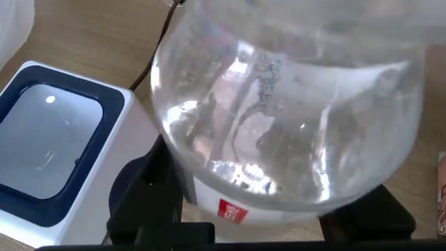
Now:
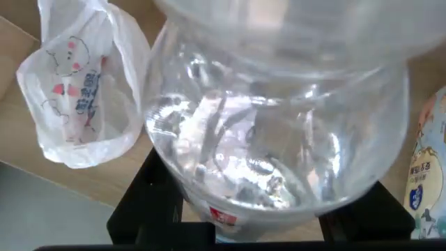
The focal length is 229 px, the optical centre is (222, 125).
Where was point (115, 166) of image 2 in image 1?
out of view
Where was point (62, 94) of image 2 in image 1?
out of view
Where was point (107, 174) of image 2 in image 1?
out of view
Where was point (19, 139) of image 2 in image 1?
out of view
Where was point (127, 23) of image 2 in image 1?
out of view
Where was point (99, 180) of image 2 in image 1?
out of view
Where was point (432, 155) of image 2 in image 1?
out of view
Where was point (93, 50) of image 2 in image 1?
out of view
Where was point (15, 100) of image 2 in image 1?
out of view
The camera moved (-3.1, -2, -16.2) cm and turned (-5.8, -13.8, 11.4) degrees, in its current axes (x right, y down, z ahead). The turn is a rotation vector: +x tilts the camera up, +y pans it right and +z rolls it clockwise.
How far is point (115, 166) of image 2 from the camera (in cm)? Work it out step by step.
In image 1: out of view, so can't triangulate
Depth ≈ 44.6 cm
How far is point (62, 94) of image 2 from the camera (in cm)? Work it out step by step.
In image 1: out of view, so can't triangulate
Depth ≈ 48.4 cm
